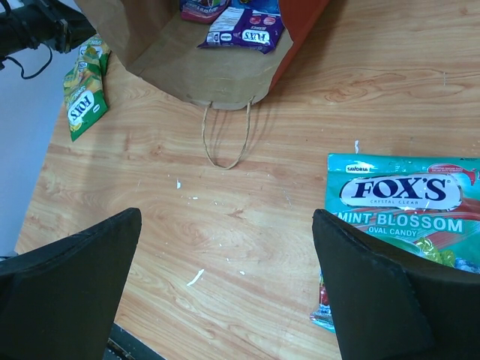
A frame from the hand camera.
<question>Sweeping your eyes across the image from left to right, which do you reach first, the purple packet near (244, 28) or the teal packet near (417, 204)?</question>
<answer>the purple packet</answer>
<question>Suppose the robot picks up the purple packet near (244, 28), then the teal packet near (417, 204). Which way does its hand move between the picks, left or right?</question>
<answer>right</answer>
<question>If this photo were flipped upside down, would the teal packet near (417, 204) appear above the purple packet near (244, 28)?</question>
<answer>yes</answer>
